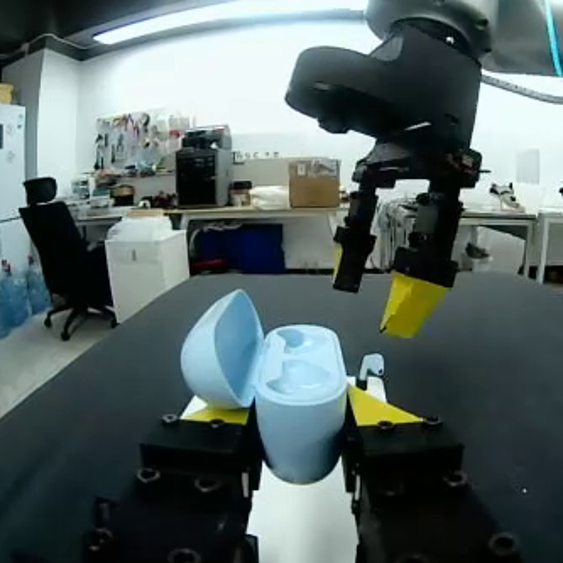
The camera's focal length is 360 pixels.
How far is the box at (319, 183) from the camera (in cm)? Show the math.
True span ≈ 33.9 cm
Opposite edges: (289, 183), (338, 183)
Span in the image = 338 - 289 = 49 px
Depth = focal length · true span / span in the image = 360 · 33.9 / 49 = 249.1 cm
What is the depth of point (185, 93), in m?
2.996
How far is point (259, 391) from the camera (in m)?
0.087
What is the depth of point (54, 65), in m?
2.625
